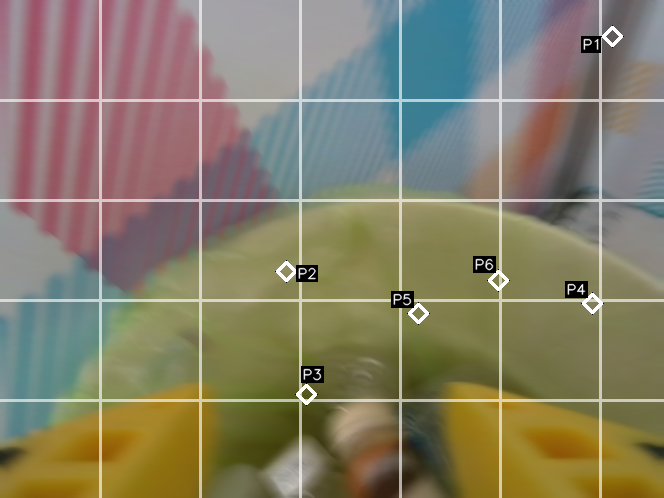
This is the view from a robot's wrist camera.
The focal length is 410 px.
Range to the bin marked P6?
202 mm
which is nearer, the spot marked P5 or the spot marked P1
the spot marked P5
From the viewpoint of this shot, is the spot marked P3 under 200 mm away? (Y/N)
N
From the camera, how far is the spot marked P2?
205 mm
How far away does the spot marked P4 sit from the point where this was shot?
166 mm
